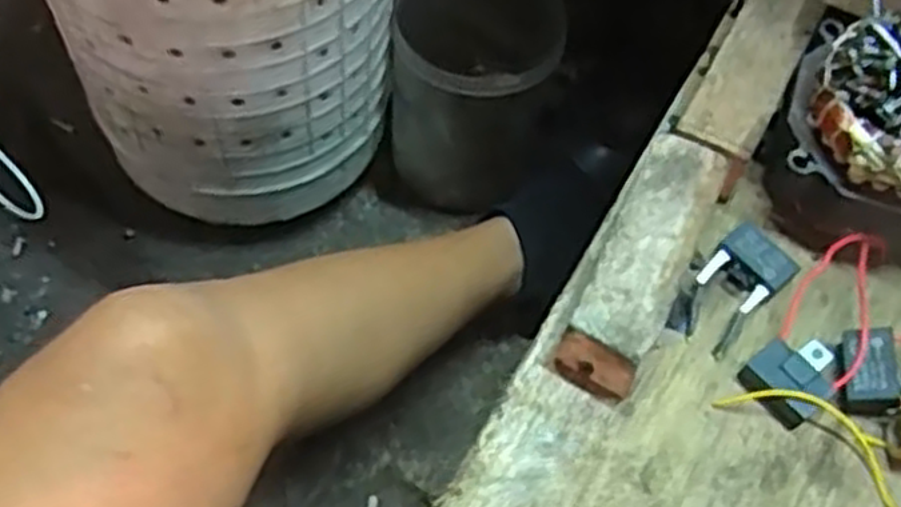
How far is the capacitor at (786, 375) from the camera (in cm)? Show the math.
Endpoints: (828, 347), (767, 411)
Physical size ≈ 4.1 cm
Size in the image = √((828 - 767)² + (411 - 347)²) = 88 px
Focal length ≈ 940 px
Depth = focal length × physical size / size in the image = 940 × 4.1 / 88 = 43.8 cm
